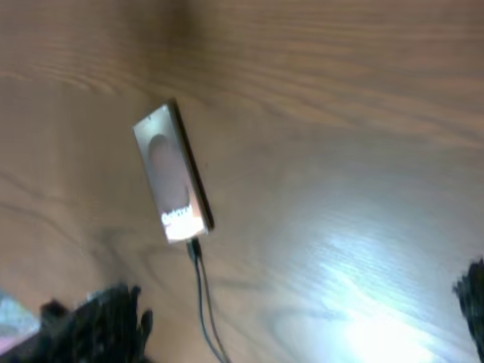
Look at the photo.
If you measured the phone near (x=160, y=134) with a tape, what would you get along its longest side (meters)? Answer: about 0.163 meters
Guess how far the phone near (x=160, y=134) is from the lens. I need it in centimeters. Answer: about 40.4 centimeters
